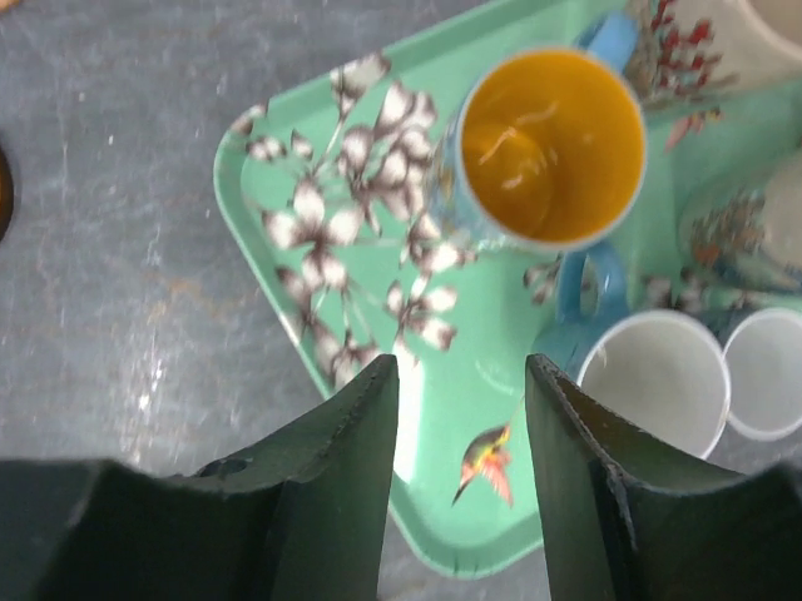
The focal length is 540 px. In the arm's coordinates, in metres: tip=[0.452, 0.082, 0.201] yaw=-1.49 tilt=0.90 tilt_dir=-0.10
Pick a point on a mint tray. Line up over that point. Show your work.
Mint tray: at (239, 144)
Going straight down, the gripper lands at: (400, 328)
Offset right in the picture ≈ -0.089 m
Offset up in the picture ≈ 0.104 m
Picture right, in the arm's axes = (cos(yaw), sin(yaw)) = (cos(-1.49), sin(-1.49)) = (0.081, -0.997)
Picture up, in the arm's axes = (-sin(yaw), cos(yaw)) = (0.997, 0.081)
Move = offset right × picture right + offset up × picture up = -0.089 × (0.081, -0.997) + 0.104 × (0.997, 0.081) = (0.096, 0.097) m
Target = tip + move = (0.452, 0.082) + (0.096, 0.097) = (0.548, 0.179) m
Distance to move = √(0.096² + 0.097²) = 0.136 m
Lined up already (within 0.02 m)? 0.136 ≥ 0.02, so no
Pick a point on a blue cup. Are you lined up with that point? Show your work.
Blue cup: at (550, 144)
Going straight down, the gripper lands at: (400, 328)
Offset right in the picture ≈ 0.082 m
Offset up in the picture ≈ 0.106 m
Picture right, in the arm's axes = (cos(yaw), sin(yaw)) = (cos(-1.49), sin(-1.49)) = (0.081, -0.997)
Picture up, in the arm's axes = (-sin(yaw), cos(yaw)) = (0.997, 0.081)
Move = offset right × picture right + offset up × picture up = 0.082 × (0.081, -0.997) + 0.106 × (0.997, 0.081) = (0.112, -0.073) m
Target = tip + move = (0.452, 0.082) + (0.112, -0.073) = (0.564, 0.009) m
Distance to move = √(0.112² + (-0.073)²) = 0.134 m
Lined up (within 0.02 m)? 0.134 ≥ 0.02, so no
